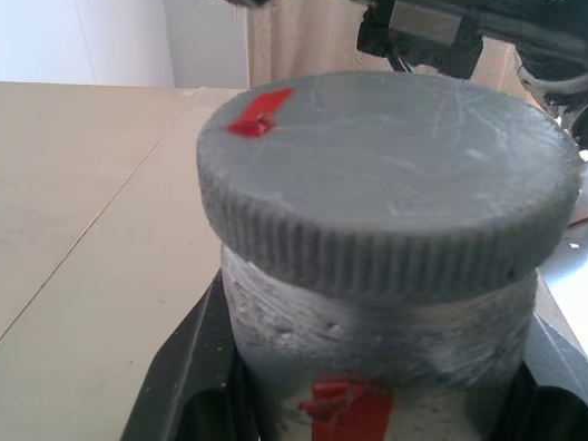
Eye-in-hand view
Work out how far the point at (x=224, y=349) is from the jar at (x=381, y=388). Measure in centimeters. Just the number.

2.3

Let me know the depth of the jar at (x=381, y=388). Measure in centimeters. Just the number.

5.5

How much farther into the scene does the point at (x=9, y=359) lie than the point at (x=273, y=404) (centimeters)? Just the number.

19.7

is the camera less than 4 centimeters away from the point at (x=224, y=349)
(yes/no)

no

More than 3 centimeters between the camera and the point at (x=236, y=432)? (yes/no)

yes

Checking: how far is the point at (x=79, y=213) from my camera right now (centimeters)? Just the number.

39.8

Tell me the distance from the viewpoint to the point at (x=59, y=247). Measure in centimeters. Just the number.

35.5

